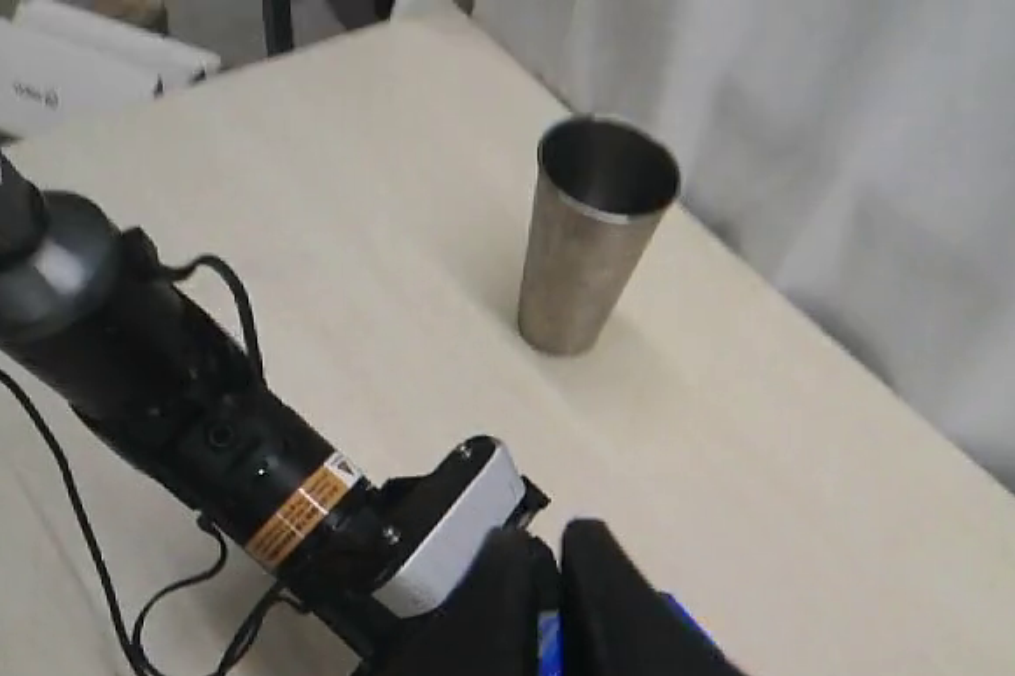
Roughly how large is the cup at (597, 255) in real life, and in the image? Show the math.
Real size ≈ 16.3 cm
Opposite edges: (585, 351), (615, 120)
Apparent size = √((615 - 585)² + (351 - 120)²) = 233 px
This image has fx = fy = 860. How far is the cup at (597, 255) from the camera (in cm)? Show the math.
Depth = focal length × real size / apparent size = 860 × 16.3 / 233 = 60.2 cm
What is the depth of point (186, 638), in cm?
47.0
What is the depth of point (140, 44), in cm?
129.2
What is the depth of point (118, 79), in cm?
118.0
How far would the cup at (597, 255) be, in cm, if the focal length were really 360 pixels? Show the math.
Depth = focal length × real size / apparent size = 360 × 16.3 / 233 = 25.2 cm
